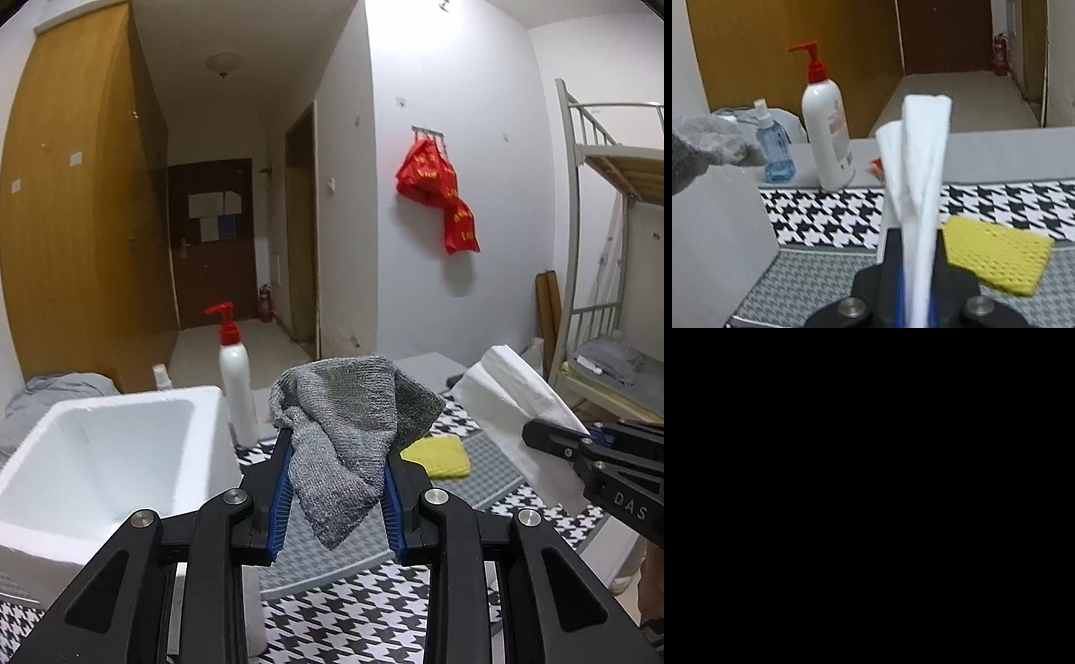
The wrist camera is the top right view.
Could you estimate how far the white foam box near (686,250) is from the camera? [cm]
Approximately 25.1 cm
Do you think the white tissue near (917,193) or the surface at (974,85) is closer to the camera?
The white tissue near (917,193)
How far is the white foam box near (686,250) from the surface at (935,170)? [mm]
Approximately 233 mm
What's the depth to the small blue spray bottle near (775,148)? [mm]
Approximately 511 mm
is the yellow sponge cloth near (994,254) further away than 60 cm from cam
No
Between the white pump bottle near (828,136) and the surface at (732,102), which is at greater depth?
The surface at (732,102)
